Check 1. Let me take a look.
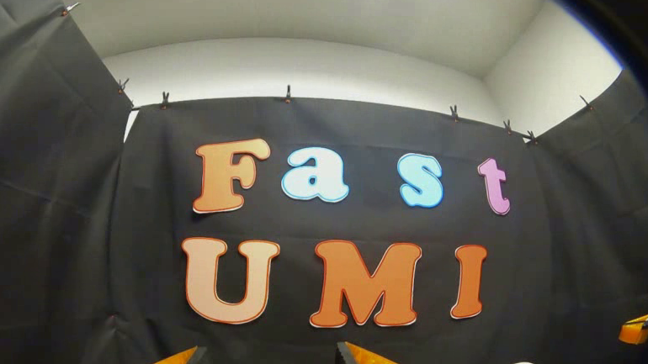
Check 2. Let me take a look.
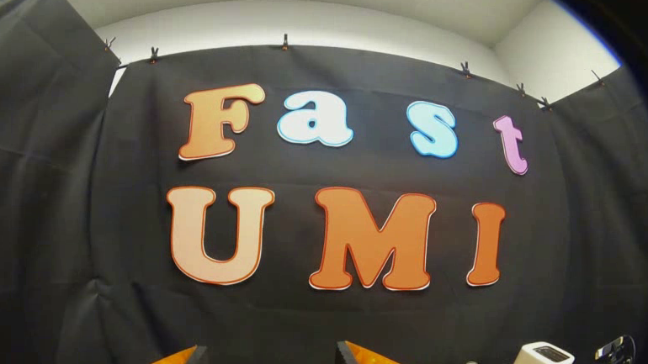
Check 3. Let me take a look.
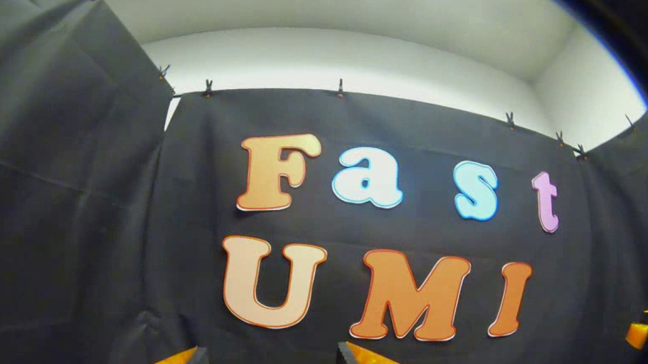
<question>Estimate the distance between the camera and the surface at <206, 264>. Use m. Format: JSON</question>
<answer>{"estimate_m": 0.684}</answer>
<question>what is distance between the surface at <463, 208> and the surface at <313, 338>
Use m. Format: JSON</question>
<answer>{"estimate_m": 0.594}</answer>
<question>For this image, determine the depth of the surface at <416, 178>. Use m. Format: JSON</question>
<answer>{"estimate_m": 0.746}</answer>
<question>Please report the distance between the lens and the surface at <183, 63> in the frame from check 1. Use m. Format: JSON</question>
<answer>{"estimate_m": 2.228}</answer>
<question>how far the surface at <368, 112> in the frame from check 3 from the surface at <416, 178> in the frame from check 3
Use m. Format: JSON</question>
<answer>{"estimate_m": 0.266}</answer>
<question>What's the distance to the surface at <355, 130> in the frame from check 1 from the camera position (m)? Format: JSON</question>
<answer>{"estimate_m": 1.056}</answer>
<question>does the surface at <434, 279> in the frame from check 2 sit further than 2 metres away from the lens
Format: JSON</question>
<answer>{"estimate": false}</answer>
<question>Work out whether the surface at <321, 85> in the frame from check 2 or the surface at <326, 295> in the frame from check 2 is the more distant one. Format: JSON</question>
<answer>{"estimate": "surface at <321, 85> in the frame from check 2"}</answer>
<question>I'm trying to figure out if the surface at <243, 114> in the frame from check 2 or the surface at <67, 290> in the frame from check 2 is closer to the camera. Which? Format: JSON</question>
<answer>{"estimate": "surface at <67, 290> in the frame from check 2"}</answer>
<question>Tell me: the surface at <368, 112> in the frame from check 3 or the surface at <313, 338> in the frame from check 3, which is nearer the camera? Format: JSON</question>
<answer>{"estimate": "surface at <313, 338> in the frame from check 3"}</answer>
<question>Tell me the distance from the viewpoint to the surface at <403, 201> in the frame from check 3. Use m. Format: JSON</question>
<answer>{"estimate_m": 0.722}</answer>
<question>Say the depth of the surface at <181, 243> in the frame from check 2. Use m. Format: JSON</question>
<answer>{"estimate_m": 0.648}</answer>
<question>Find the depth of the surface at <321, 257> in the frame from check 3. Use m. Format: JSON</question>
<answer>{"estimate_m": 0.666}</answer>
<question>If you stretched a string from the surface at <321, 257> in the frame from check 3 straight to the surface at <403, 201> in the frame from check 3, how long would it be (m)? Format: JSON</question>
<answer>{"estimate_m": 0.282}</answer>
